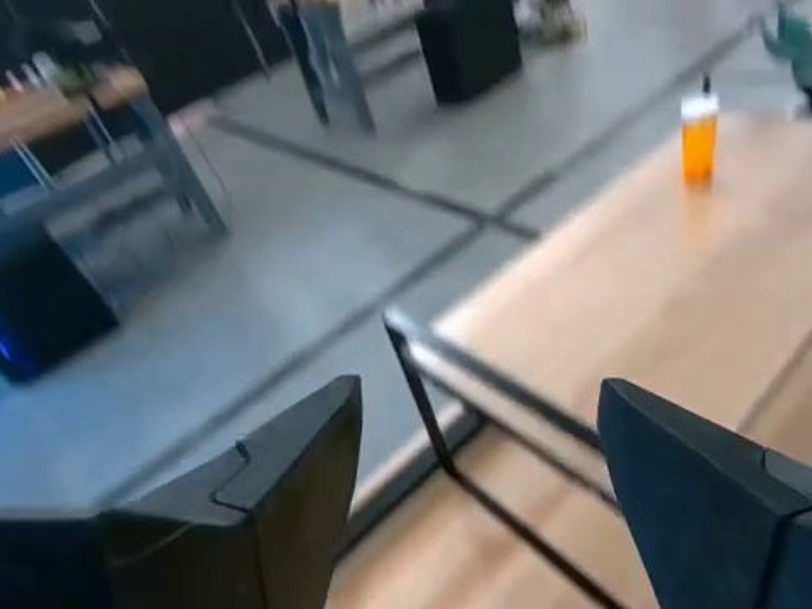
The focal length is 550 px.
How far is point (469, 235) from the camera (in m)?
2.359
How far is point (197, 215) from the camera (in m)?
3.218
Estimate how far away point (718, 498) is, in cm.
6.9
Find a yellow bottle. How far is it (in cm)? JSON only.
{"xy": [699, 110], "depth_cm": 41.1}
